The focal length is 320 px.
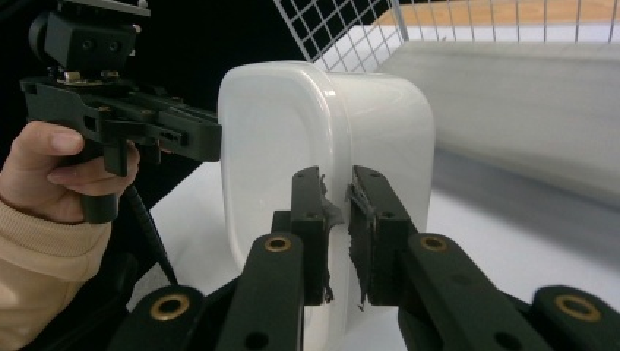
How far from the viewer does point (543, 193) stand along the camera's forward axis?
24.3cm

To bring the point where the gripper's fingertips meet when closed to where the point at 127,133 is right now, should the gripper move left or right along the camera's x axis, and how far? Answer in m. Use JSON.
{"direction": "left", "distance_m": 0.117}

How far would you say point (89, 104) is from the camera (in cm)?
19.1

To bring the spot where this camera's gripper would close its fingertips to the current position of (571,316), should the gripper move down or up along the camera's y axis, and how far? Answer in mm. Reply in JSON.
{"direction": "down", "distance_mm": 17}

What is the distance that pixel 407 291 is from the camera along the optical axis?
0.236 ft

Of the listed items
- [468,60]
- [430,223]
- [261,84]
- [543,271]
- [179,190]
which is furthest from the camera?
[179,190]

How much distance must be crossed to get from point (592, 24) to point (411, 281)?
39.8cm

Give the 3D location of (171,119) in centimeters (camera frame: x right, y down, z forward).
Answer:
(-8.4, -3.4, 19.3)

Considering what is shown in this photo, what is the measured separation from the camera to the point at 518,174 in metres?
0.257

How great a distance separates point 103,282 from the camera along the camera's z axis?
412mm

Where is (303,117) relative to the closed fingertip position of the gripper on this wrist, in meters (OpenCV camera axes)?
(-0.011, -0.028, 0.008)

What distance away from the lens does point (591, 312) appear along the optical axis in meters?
0.054

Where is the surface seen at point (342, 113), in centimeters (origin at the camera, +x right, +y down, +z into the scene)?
(1.1, -2.0, 10.5)

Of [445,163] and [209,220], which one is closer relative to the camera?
[445,163]

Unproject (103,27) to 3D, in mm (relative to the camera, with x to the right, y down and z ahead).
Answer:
(-143, -102, 218)

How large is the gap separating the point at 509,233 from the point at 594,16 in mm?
258

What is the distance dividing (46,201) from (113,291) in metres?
0.194

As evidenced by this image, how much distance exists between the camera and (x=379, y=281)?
0.078 metres

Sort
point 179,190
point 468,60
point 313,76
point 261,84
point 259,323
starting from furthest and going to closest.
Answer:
point 179,190 > point 468,60 > point 261,84 > point 313,76 > point 259,323

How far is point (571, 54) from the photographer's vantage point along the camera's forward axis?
0.296 m

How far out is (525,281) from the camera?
0.698 ft

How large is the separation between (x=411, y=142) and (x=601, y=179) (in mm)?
169

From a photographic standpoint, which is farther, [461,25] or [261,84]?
[461,25]

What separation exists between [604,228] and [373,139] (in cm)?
19.7

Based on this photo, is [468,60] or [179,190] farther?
[179,190]

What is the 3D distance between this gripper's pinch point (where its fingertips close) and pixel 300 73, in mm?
47

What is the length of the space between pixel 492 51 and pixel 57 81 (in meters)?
0.405
